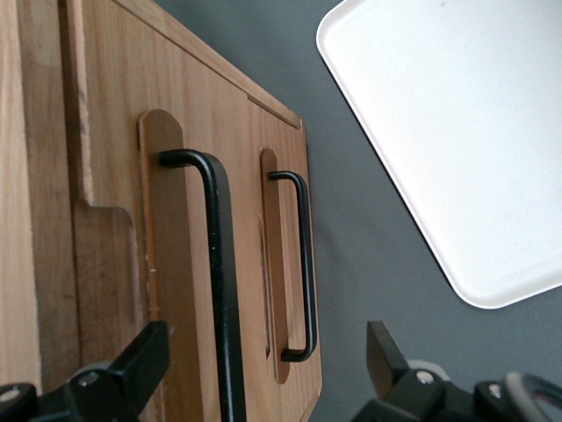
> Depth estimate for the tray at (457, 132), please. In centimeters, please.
Somewhere near 36.7 centimeters.
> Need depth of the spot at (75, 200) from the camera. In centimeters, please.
Looks like 12.7 centimeters.
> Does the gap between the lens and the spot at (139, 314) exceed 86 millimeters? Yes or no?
yes
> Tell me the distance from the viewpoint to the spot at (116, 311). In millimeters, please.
Roughly 140 millimeters.
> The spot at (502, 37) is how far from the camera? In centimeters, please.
The depth is 34.9 centimeters.
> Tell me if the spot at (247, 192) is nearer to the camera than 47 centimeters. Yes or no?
yes
